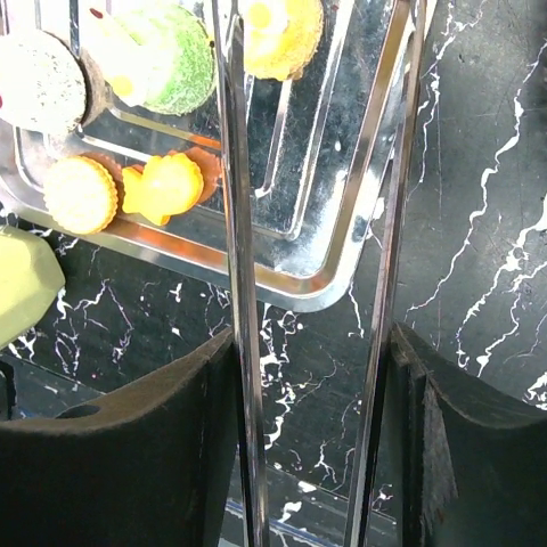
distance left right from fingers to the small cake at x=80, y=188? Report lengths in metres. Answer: left: 0.152 metres
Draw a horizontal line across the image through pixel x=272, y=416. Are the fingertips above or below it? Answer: above
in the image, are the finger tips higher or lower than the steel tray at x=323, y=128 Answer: lower
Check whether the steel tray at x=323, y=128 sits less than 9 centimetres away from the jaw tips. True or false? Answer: false
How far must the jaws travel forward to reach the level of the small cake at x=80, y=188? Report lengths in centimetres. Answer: ~14.0 centimetres
